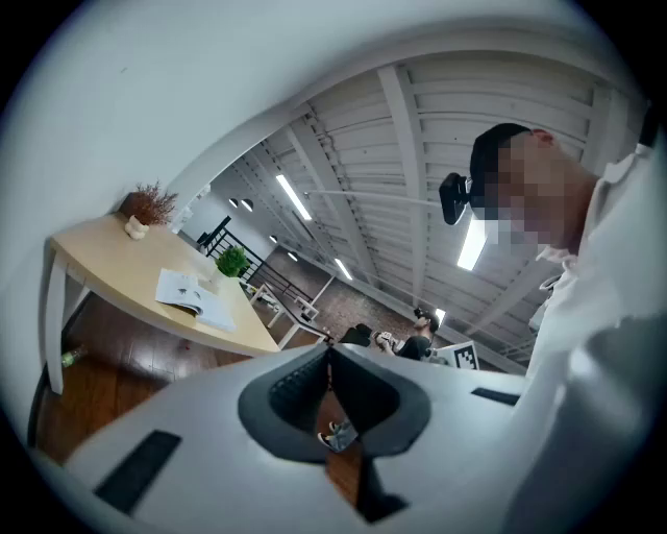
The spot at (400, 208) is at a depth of 92 inches.
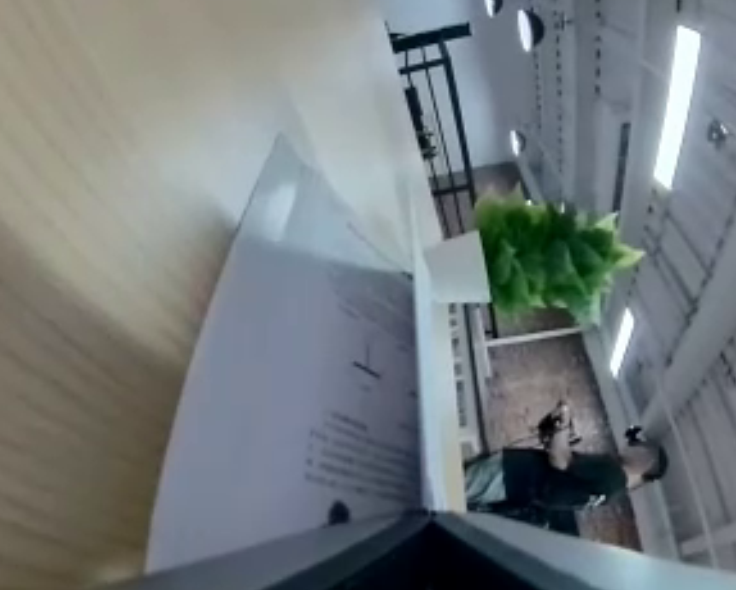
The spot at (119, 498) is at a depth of 3 inches.
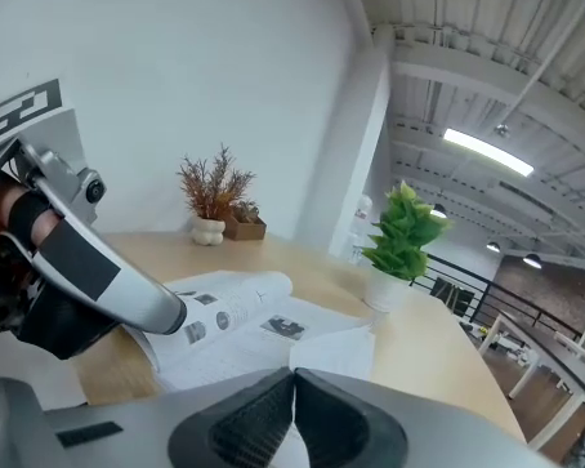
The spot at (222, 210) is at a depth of 23 inches.
